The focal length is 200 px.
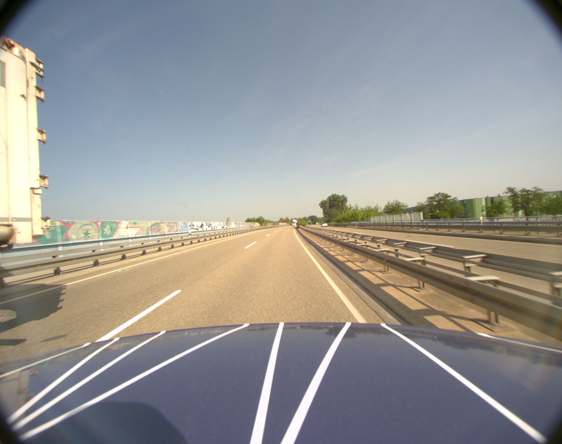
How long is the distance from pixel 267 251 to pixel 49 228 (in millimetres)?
9180

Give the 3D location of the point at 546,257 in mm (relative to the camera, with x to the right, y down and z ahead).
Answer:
(10032, 1246, 7498)

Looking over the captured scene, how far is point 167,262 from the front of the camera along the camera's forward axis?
30.3ft

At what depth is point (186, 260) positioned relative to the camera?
31.2 ft

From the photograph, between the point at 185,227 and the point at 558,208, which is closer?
the point at 185,227

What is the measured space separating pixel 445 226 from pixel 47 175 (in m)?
22.1

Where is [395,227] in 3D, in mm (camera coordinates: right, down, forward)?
(15004, 478, 26159)

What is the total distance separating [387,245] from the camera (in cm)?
791

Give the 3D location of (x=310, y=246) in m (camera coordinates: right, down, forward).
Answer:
(1.89, 1.47, 13.04)

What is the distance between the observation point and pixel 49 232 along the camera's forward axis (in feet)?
8.81

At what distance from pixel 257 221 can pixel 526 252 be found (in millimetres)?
60682

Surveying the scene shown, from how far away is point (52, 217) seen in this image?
2.71 metres

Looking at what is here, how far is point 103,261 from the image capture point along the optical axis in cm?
798

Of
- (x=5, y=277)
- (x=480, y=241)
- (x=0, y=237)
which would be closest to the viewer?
(x=0, y=237)

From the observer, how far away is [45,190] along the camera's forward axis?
105 inches

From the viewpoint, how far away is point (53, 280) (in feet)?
21.3

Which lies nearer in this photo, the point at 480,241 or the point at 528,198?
the point at 480,241

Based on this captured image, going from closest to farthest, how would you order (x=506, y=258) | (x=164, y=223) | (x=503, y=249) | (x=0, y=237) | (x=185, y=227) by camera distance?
1. (x=0, y=237)
2. (x=506, y=258)
3. (x=503, y=249)
4. (x=164, y=223)
5. (x=185, y=227)

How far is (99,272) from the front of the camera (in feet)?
24.3

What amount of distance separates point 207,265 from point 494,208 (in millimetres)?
110495

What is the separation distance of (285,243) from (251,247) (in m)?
3.03

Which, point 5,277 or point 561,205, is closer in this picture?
point 5,277

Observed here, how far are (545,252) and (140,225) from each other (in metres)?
22.2
